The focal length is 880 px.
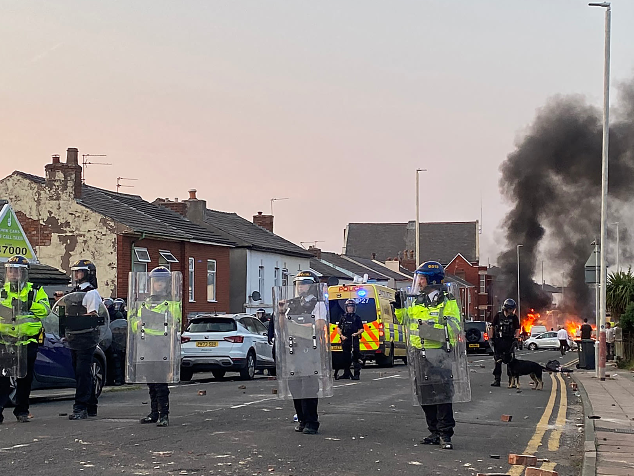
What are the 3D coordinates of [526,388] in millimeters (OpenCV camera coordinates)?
(4575, 3296, 19239)

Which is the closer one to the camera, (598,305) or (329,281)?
(598,305)

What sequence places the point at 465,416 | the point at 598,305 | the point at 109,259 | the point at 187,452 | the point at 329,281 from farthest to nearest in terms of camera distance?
the point at 329,281 > the point at 109,259 > the point at 598,305 > the point at 465,416 > the point at 187,452

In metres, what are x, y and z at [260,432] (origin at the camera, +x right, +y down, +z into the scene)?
(-0.66, 2.26, 10.17)

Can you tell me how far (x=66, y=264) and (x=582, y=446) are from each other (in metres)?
25.9

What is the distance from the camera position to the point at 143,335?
11.1 meters

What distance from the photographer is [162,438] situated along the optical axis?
959 cm

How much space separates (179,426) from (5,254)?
13.2 metres

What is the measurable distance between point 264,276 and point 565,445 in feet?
115

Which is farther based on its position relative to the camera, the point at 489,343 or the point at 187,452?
the point at 489,343

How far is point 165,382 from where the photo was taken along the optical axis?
10.9 meters

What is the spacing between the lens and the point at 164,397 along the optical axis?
35.2ft

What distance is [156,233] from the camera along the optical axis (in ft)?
110

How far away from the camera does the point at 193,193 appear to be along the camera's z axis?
43.3 m

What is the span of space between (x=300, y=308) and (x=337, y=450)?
1.90m

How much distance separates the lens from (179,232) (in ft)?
118

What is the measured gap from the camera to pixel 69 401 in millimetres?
14848

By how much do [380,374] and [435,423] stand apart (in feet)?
45.3

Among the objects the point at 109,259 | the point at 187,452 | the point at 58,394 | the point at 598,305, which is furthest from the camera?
the point at 109,259

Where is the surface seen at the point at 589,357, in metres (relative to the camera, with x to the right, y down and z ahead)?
(8.87, 3.89, 28.65)

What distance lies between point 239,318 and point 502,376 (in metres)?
7.29

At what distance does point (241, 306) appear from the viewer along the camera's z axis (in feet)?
139

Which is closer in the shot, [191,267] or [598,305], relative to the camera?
[598,305]
